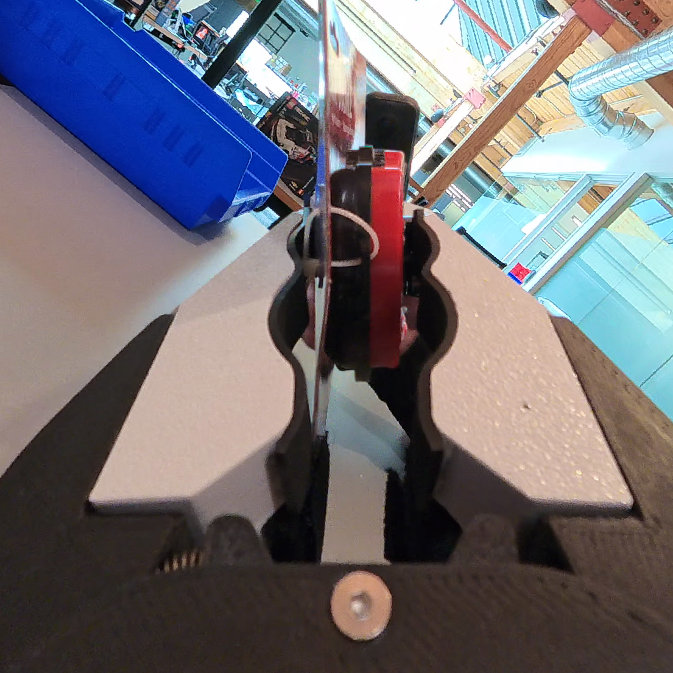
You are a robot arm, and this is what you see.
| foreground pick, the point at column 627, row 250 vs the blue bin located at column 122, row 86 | the blue bin located at column 122, row 86 |
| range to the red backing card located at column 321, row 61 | 4 inches |
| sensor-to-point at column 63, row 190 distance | 15 inches |
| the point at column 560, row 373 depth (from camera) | 3 inches |
